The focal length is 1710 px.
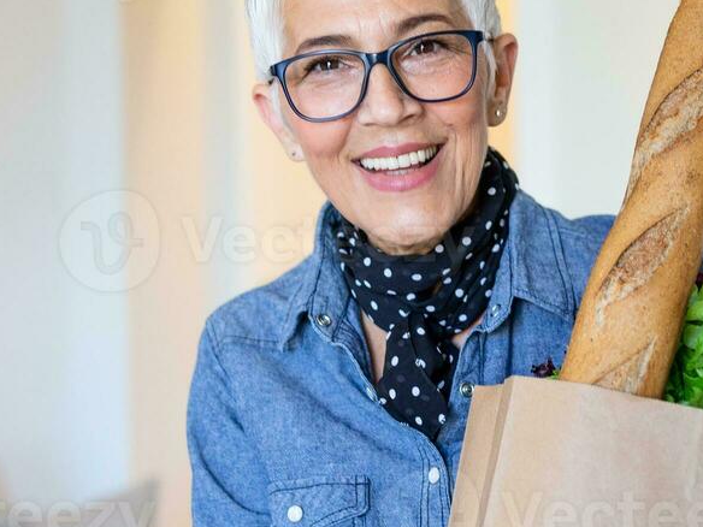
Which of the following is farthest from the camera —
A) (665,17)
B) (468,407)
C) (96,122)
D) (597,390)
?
(96,122)

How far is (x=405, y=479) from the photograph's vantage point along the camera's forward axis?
1.37 metres

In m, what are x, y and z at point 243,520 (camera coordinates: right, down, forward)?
(-0.09, 0.21, 1.40)

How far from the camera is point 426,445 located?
137 centimetres

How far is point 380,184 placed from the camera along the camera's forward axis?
1.38 meters

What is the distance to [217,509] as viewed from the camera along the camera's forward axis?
140 centimetres

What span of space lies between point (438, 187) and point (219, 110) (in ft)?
13.5

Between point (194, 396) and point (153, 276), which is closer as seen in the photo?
point (194, 396)

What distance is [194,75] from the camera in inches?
212

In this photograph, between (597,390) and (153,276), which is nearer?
(597,390)

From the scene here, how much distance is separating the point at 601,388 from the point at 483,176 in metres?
0.45

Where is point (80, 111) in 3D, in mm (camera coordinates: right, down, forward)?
(-795, -449, 5153)

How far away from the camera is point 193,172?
5381 mm

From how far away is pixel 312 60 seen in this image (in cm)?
138

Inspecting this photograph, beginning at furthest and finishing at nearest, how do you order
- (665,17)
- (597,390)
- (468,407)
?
(665,17) → (468,407) → (597,390)

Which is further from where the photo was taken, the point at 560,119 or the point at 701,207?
the point at 560,119

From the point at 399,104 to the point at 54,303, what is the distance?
390 centimetres

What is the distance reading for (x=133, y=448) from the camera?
5.14 metres

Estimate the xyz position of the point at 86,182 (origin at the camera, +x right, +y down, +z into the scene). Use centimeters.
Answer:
(-78, -24, 514)

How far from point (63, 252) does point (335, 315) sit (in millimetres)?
3830

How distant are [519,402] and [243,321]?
1.47ft

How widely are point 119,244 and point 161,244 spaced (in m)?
0.15

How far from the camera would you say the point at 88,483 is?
5200mm
